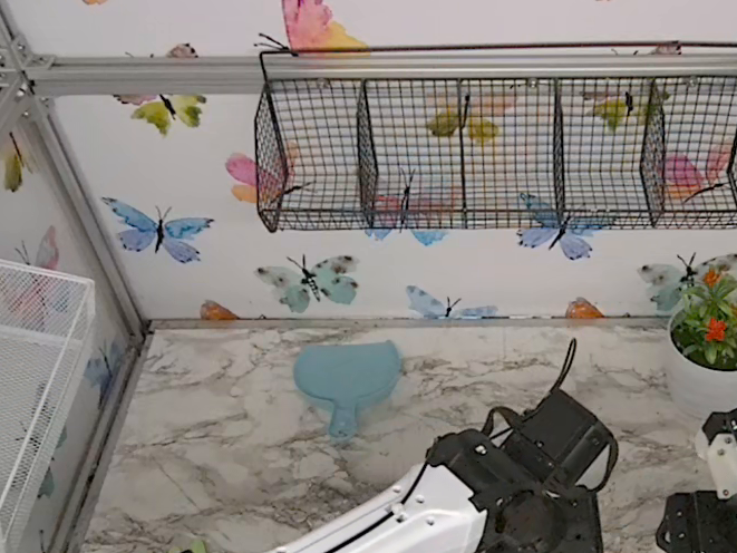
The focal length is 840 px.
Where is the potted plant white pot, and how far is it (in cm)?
(717, 342), 101.1 cm
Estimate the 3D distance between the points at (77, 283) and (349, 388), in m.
0.42
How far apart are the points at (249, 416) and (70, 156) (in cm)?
38.9
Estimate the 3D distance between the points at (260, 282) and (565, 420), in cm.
70.8
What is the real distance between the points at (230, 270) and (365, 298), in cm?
19.6
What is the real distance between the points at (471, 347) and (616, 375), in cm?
21.2
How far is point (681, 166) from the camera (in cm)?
102.9
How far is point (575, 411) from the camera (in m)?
0.66
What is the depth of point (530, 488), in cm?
60.9
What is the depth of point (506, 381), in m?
1.17
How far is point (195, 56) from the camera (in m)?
0.96
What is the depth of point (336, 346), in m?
1.21
